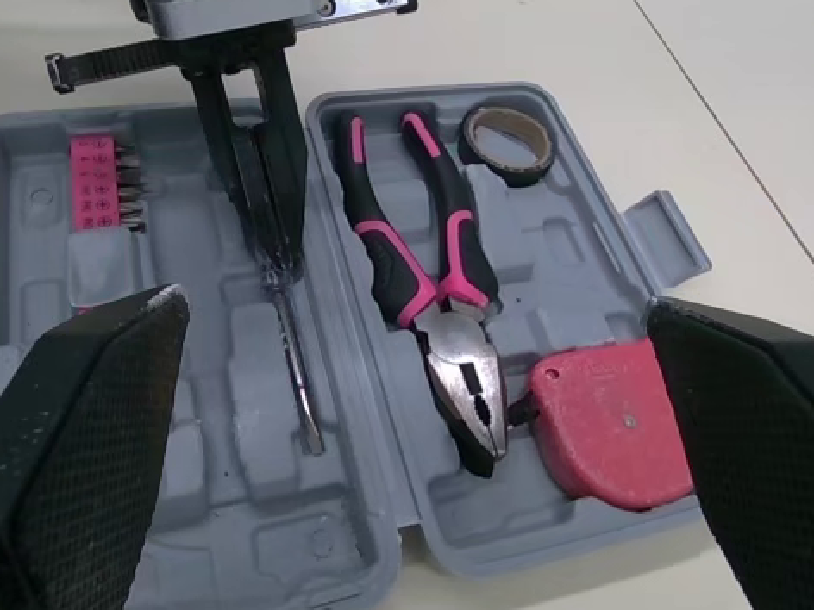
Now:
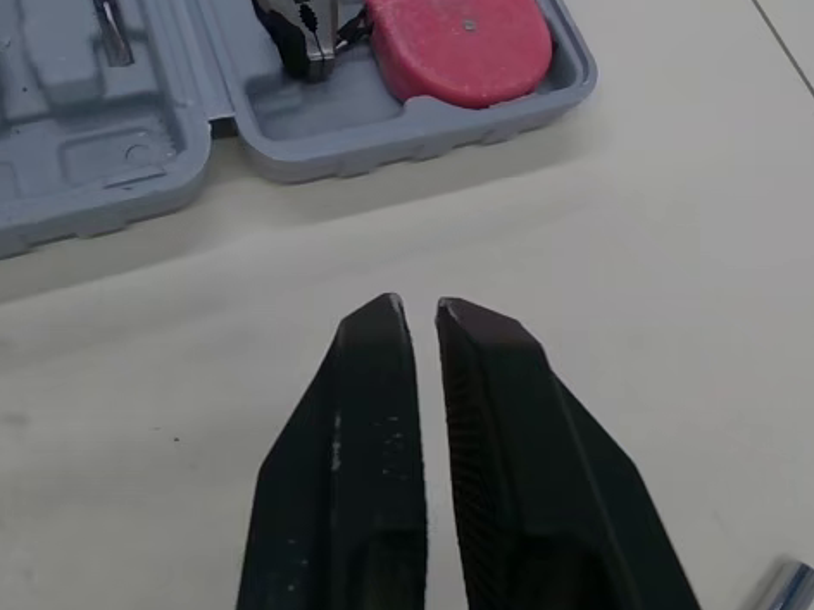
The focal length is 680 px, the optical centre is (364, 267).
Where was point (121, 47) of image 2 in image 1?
[314, 434]
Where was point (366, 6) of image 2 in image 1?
[531, 392]
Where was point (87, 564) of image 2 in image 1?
out of view
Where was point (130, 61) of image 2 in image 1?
[321, 450]
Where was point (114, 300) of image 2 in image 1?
out of view
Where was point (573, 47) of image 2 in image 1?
hidden
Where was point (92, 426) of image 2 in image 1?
out of view
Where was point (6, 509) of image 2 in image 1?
out of view
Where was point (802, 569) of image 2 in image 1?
out of view
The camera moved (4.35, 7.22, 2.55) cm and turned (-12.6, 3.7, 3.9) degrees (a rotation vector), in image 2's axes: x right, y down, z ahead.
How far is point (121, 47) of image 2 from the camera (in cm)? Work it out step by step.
Same point in image 1: (314, 434)
Lens distortion: small
Without the rotation = (314, 434) rotated by (12.6, -3.7, -3.9) degrees = (278, 286)
Shift in y = 286 - 47 = 239 px
Pixels from centre = 286 - 267 = 19 px
Depth = (focal length × move down - pixels from centre × move ahead) / shift = (680 × 7.22 - 19 × 2.55) / 239 = (4909.6 - 48.45) / 239 = 4861.15 / 239 = 20.3 cm
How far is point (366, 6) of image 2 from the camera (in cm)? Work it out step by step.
Same point in image 1: (531, 392)
Lens distortion: small
Without the rotation = (531, 392) rotated by (12.6, -3.7, -3.9) degrees = (486, 231)
Shift in y = 231 - 6 = 225 px
Pixels from centre = 231 - 267 = -36 px
Depth = (focal length × move down - pixels from centre × move ahead) / shift = (680 × 7.22 - (-36) × 2.55) / 225 = (4909.6 - (-91.8)) / 225 = 5001.4 / 225 = 22.2 cm
